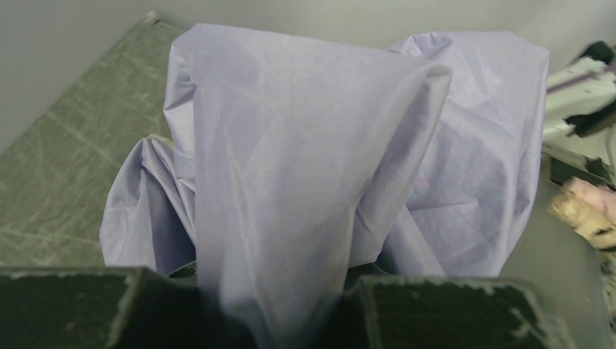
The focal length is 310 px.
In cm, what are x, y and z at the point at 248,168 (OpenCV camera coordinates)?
(-1.1, -0.2, 6.0)

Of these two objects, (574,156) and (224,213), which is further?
(574,156)

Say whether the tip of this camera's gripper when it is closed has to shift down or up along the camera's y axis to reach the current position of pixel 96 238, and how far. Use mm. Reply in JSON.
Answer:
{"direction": "down", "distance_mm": 89}

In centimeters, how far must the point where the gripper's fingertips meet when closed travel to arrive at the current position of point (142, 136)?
60.4

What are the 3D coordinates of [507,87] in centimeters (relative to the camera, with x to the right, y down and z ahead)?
(7.8, -3.4, 12.0)

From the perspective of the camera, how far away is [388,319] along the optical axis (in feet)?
0.104

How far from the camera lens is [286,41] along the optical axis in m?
0.068

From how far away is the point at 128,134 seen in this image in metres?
0.638

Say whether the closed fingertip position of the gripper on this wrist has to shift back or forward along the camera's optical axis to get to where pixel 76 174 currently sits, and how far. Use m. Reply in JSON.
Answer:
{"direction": "forward", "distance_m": 0.431}

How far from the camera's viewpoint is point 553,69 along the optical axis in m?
0.632

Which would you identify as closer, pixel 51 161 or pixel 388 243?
pixel 388 243

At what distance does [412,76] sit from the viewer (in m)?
0.069

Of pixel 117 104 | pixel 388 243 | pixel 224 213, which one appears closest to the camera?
pixel 224 213

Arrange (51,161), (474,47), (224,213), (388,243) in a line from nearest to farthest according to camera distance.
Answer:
(224,213) < (388,243) < (474,47) < (51,161)

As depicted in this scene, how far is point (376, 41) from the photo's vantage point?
0.702m

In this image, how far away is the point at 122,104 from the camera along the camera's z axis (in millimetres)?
669

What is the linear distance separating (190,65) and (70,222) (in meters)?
0.609

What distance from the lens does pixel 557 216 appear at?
716mm

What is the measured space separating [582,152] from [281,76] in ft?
3.474

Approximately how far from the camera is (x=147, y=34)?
773 millimetres

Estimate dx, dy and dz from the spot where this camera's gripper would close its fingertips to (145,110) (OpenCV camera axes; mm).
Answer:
(-342, -160, 522)

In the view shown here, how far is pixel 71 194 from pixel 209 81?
2.099 feet

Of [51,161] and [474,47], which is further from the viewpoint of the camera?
[51,161]

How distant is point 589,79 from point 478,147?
43.3cm

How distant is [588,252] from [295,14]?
2.796 ft

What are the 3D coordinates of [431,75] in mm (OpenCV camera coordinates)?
(30, -24, 76)

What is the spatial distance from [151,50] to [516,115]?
0.830m
